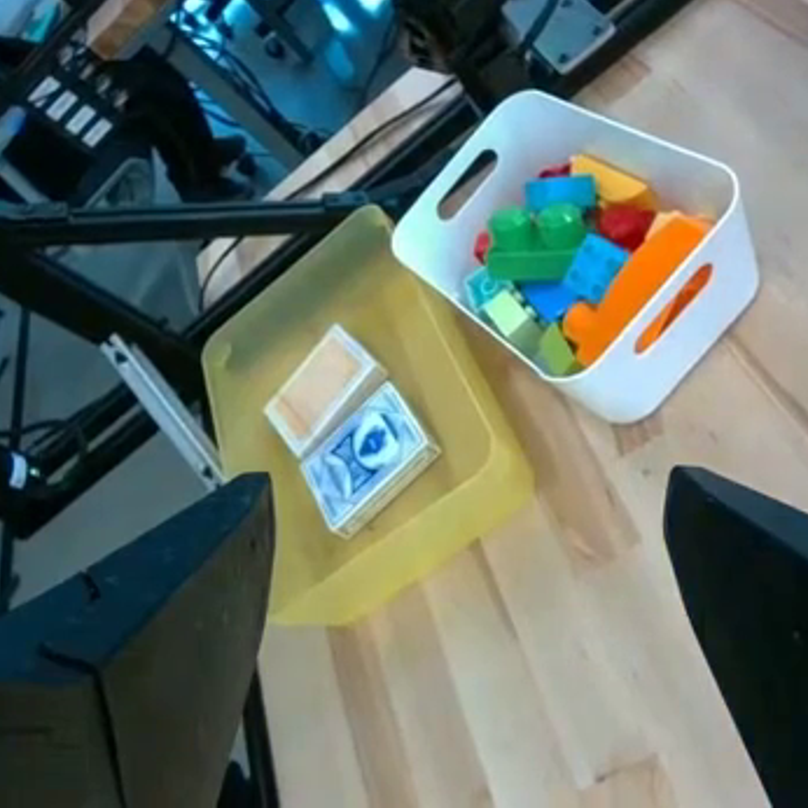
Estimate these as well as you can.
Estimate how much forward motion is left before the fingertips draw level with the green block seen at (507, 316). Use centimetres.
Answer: The green block seen at (507, 316): 36.3 centimetres.
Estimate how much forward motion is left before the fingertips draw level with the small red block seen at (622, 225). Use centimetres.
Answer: The small red block seen at (622, 225): 35.7 centimetres.
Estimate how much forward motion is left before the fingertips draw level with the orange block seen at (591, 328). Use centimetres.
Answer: The orange block seen at (591, 328): 30.6 centimetres.
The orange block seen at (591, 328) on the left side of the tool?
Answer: no
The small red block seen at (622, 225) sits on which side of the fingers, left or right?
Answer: I'd say right.
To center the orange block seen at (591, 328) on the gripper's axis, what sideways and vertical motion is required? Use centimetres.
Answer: The gripper should go 8.6 centimetres right and 6.3 centimetres down.
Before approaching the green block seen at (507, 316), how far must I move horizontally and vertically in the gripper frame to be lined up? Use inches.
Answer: To line the gripper up with the green block seen at (507, 316) in its own frame, it should move 1.8 inches right and 2.9 inches down.
